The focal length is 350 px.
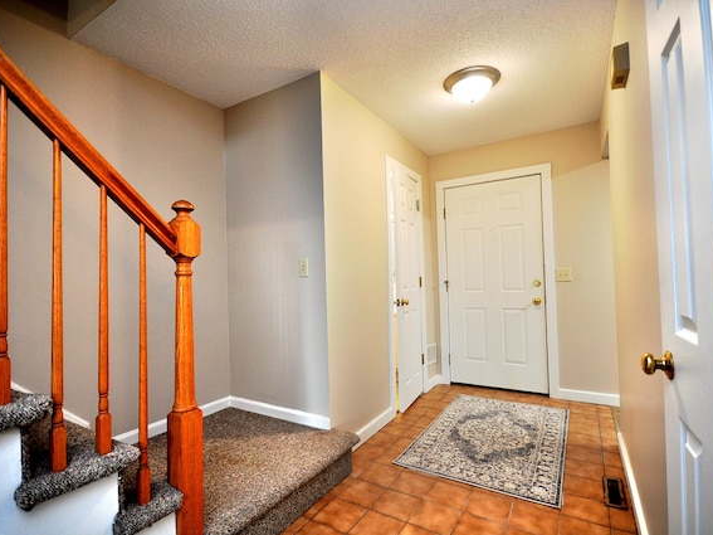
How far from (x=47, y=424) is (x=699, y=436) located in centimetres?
192

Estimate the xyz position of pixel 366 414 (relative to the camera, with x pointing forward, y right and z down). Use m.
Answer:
(2.47, 0.07, 1.03)

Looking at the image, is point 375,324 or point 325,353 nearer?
point 325,353

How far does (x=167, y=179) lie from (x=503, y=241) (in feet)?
9.17

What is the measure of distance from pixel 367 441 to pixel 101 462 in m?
1.69

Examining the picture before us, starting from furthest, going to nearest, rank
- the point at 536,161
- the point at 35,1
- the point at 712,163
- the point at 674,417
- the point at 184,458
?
1. the point at 536,161
2. the point at 35,1
3. the point at 184,458
4. the point at 674,417
5. the point at 712,163

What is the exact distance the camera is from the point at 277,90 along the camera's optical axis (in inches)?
94.9

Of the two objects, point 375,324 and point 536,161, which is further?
point 536,161

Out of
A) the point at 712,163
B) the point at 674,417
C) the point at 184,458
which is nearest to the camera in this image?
the point at 712,163

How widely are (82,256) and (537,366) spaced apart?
346 cm

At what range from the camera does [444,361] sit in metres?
3.56

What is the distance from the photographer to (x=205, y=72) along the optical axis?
2.21 meters

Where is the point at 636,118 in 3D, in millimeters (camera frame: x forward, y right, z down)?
(1337, 1094, -578)

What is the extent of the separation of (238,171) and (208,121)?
42 centimetres

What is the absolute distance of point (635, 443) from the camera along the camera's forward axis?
1.59 m

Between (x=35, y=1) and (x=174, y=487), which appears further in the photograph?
(x=35, y=1)

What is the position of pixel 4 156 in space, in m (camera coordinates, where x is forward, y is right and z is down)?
(1.02, -0.98, -0.31)

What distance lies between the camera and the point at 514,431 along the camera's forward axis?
242cm

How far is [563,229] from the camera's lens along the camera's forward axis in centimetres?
301

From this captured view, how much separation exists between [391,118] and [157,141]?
1.70m

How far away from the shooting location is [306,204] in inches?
88.6

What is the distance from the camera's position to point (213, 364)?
254 centimetres

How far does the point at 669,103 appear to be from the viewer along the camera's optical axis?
0.76 metres
